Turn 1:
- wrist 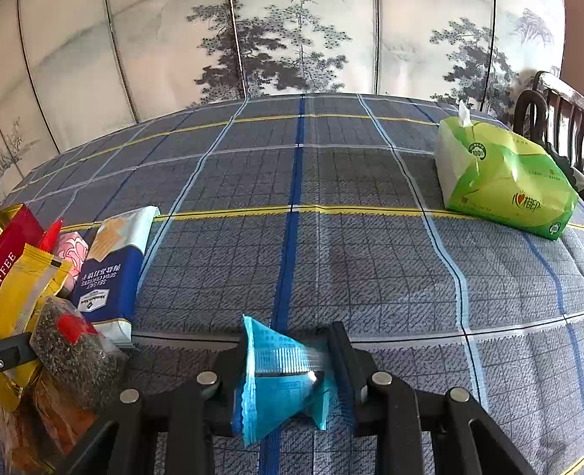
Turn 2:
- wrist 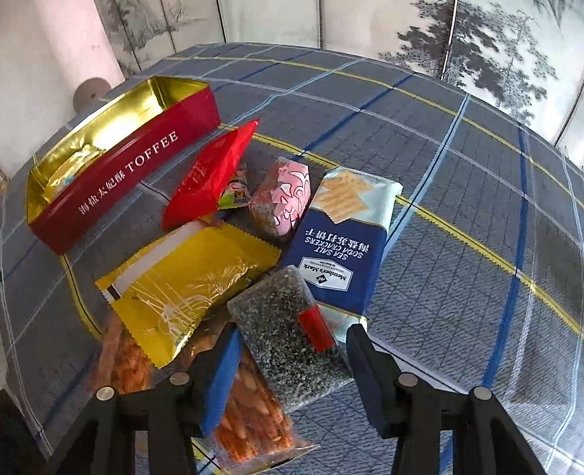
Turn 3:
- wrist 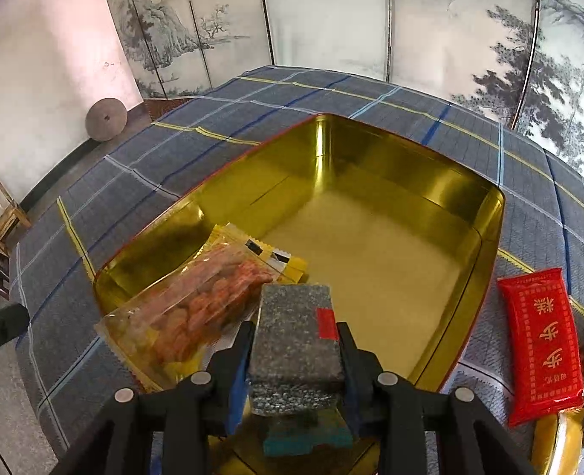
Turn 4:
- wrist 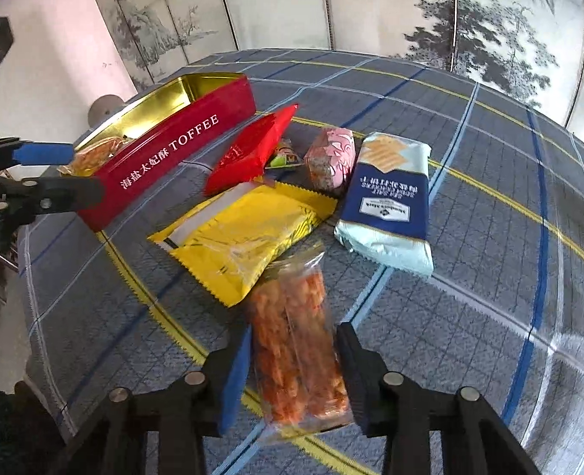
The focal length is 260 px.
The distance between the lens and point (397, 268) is 14.1 cm.
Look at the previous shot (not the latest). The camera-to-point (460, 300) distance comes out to 14.4 cm.
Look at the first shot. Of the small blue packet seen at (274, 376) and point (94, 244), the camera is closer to the small blue packet seen at (274, 376).
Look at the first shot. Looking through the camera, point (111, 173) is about 29.8 cm away.
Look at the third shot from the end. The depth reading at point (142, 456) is 9.4 cm.
